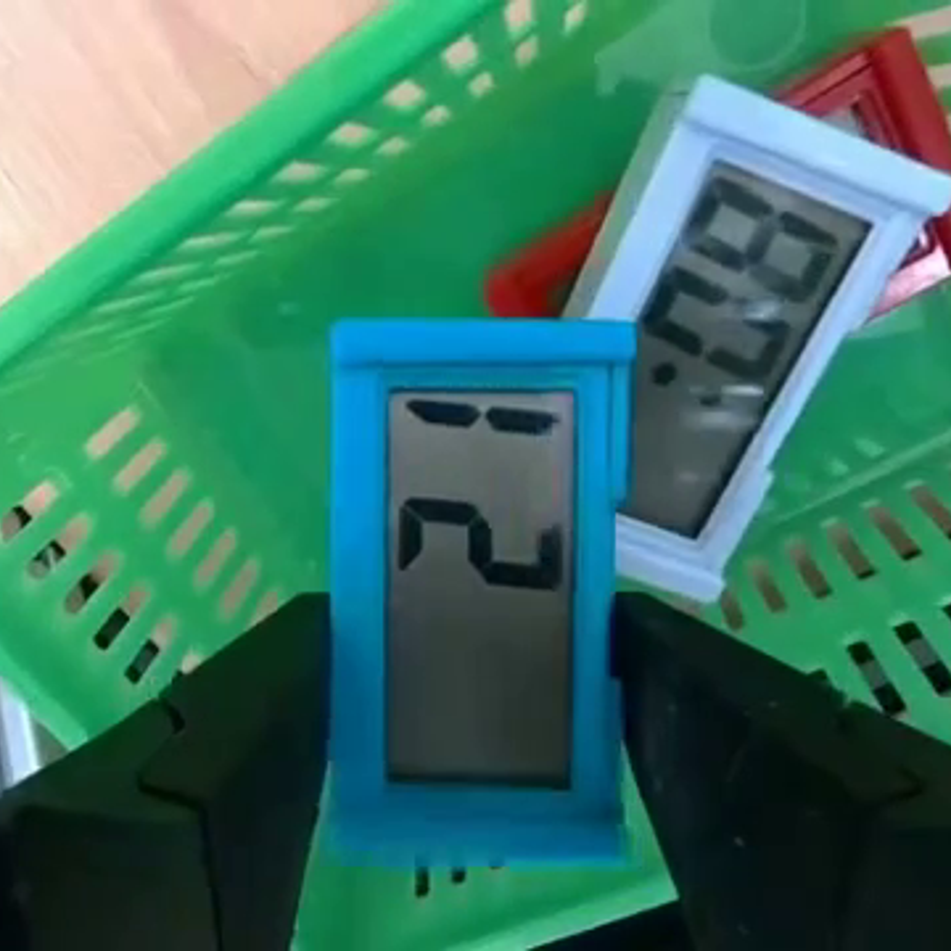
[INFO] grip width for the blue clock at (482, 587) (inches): 1.3
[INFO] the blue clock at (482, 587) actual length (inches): 2.4
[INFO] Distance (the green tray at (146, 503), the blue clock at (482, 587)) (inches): 2.8
